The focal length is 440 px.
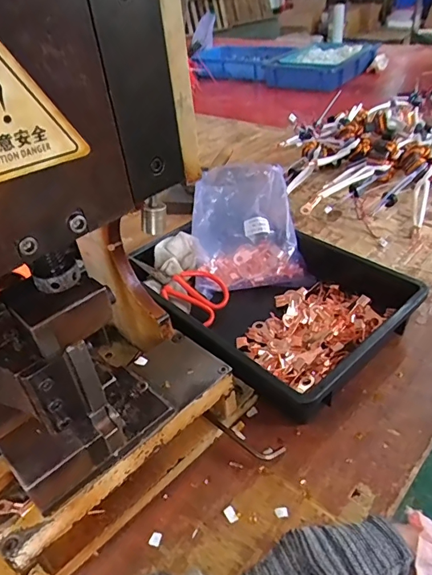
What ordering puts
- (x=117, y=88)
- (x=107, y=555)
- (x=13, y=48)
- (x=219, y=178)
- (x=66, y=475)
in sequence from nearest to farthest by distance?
(x=13, y=48), (x=117, y=88), (x=66, y=475), (x=107, y=555), (x=219, y=178)

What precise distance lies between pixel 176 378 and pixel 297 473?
0.497 feet

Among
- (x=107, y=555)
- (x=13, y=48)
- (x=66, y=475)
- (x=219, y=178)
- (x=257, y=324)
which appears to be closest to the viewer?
(x=13, y=48)

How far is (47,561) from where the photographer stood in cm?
38.2

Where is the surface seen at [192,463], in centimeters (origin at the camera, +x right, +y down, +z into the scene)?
(-2.4, 18.3, 46.0)

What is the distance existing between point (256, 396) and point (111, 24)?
388mm

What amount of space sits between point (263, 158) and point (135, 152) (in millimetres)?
822

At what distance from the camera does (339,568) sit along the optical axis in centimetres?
30.7

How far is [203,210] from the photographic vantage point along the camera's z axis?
0.703 meters

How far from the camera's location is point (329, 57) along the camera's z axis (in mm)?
1514

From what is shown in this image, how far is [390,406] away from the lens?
1.589 ft

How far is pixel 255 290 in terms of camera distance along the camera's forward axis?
25.67 inches

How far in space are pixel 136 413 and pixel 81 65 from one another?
0.285 meters

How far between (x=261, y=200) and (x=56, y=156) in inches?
17.27

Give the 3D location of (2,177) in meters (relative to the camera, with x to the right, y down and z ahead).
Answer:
(-0.113, -0.058, 0.233)

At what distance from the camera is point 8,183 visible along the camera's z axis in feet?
0.779

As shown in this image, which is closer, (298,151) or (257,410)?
(257,410)

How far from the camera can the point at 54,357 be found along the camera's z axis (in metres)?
0.288

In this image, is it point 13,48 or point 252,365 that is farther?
point 252,365

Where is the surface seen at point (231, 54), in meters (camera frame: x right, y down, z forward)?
(0.064, -0.988, 1.879)

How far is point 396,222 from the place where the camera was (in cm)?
74.7

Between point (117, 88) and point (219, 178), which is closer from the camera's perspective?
point (117, 88)

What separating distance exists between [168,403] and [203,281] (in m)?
0.264
